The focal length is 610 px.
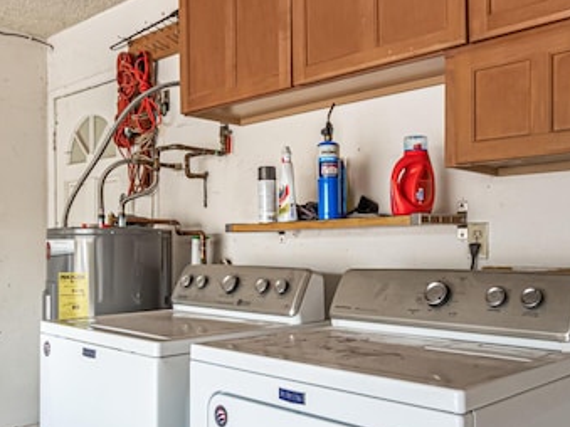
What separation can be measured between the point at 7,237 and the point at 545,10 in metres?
3.26

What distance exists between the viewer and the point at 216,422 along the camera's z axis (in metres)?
1.43

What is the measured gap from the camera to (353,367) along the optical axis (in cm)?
123

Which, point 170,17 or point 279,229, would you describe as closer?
point 279,229

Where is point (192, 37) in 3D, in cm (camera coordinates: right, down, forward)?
(-35, -66, 234)

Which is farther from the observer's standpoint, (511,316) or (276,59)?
(276,59)

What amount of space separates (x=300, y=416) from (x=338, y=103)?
1294mm

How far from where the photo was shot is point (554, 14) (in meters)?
1.40

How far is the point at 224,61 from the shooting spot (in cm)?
221

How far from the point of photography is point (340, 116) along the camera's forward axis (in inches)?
88.2

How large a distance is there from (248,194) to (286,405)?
1.42m

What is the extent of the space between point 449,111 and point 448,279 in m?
0.45

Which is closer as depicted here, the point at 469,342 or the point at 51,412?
the point at 469,342

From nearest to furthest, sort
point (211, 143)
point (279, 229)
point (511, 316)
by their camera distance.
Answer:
point (511, 316) < point (279, 229) < point (211, 143)

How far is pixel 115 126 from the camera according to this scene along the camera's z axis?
2835 millimetres

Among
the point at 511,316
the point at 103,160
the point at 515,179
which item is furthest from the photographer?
the point at 103,160

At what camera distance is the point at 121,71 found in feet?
10.4

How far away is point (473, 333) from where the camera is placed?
1.51 metres

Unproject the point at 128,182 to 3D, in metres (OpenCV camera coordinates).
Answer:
(-0.82, -0.16, 3.21)

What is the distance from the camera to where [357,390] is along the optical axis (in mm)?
1164

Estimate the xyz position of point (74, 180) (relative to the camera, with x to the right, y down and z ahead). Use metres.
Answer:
(-1.24, -0.19, 3.63)

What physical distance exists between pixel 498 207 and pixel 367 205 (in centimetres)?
43

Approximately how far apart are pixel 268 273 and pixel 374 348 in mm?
699
